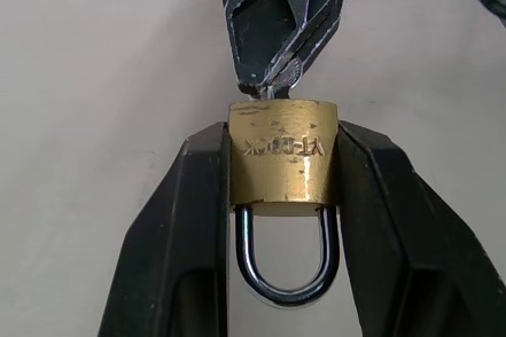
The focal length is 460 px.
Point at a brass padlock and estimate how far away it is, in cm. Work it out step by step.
Pixel: (281, 139)
Endpoints: (283, 100), (283, 305)
Size in the image = 305 − 100 = 205 px
True size ≈ 3.9 cm
Distance from the camera = focal length × true size / size in the image = 460 × 3.9 / 205 = 8.8 cm
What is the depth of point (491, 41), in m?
0.25
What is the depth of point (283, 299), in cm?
8.3
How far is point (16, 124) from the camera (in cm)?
20.9
